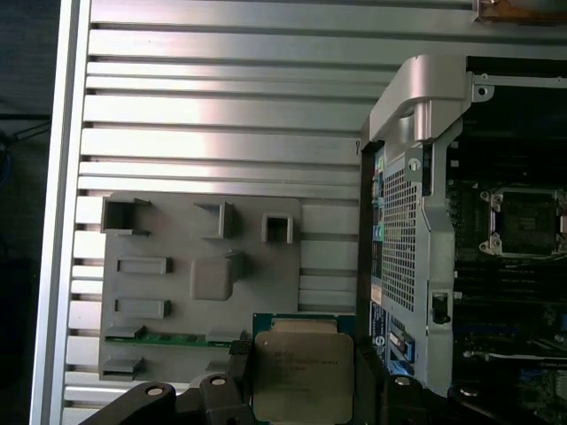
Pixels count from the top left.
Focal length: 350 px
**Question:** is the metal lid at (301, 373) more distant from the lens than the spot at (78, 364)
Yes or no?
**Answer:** No.

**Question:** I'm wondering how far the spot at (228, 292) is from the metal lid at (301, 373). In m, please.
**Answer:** 0.113 meters.

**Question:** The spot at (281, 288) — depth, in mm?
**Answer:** 389 millimeters.

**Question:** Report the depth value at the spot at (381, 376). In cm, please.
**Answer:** 12.2 centimeters.

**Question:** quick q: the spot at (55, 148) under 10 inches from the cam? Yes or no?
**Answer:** No.

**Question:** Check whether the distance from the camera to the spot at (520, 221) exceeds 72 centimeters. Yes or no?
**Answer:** No.

